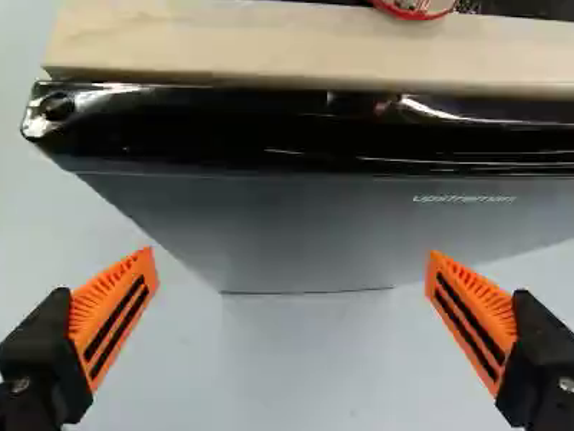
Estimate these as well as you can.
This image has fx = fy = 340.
> Can the camera see the strip right now?
Yes.
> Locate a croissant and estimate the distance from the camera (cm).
I can't see the croissant here.
